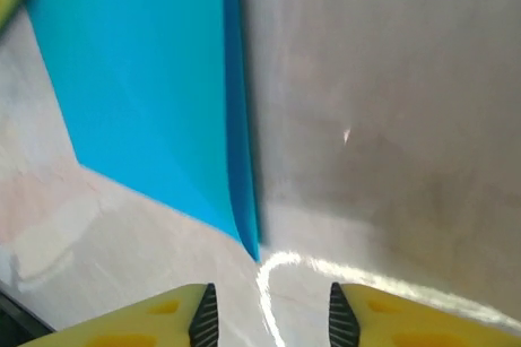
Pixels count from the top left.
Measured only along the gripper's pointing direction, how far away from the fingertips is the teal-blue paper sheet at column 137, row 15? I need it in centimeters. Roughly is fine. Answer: Approx. 5 centimeters
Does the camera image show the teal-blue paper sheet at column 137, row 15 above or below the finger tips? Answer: Above
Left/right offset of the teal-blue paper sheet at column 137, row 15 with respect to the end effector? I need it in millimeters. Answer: 34 millimeters left
